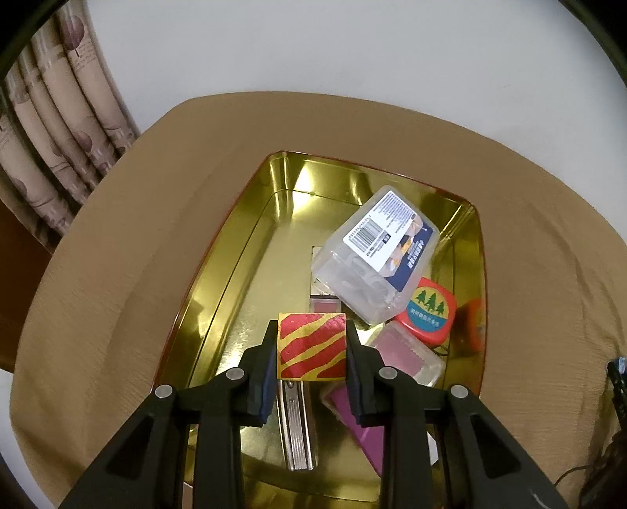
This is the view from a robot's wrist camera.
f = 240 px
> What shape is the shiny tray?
It is rectangular with angled corners.
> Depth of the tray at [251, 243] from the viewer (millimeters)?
185
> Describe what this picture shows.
A black gripper holds a small red and gold striped box above a shiny gold tray containing a clear plastic case and other small items, on a table with a brown covering.
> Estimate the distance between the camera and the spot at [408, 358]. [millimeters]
133
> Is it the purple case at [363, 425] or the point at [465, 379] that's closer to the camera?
purple case at [363, 425]
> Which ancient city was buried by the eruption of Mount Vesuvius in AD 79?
Pompeii
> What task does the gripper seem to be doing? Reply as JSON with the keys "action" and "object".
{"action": "picking up or placing", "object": "small striped box"}
